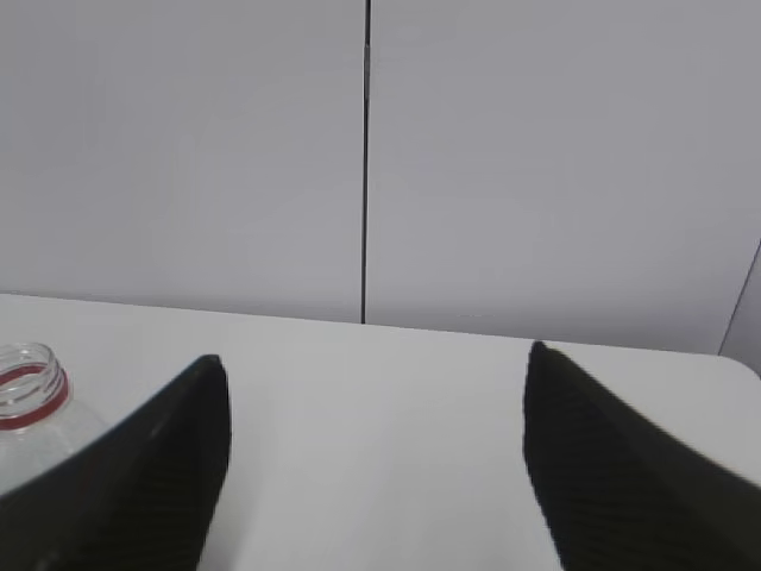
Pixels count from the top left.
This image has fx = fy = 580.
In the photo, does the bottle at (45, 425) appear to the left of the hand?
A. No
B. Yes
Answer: B
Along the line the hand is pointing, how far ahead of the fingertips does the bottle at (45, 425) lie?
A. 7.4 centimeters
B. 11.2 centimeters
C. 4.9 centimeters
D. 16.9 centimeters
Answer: A
